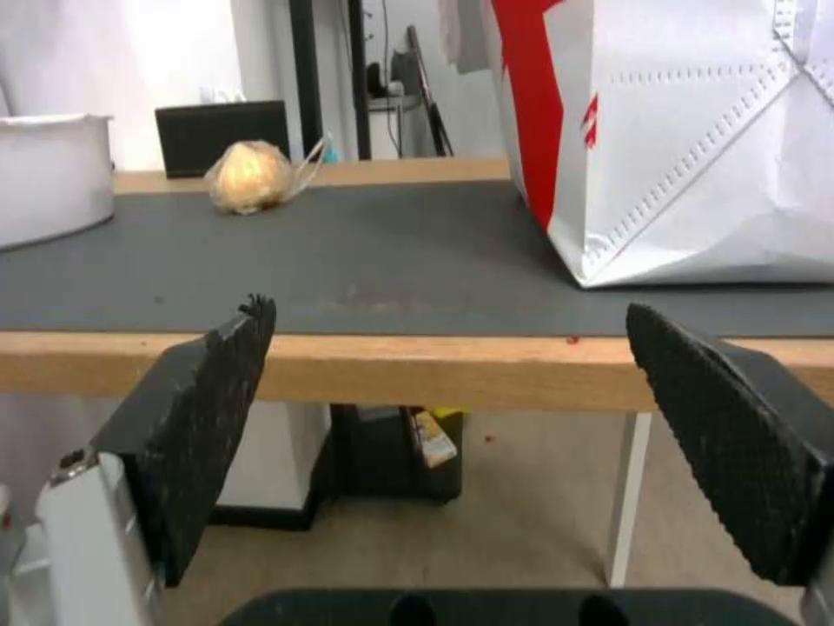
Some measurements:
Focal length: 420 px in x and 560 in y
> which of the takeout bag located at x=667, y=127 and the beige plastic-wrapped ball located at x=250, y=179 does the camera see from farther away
beige plastic-wrapped ball
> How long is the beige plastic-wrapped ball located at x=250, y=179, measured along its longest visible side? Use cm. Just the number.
9.5
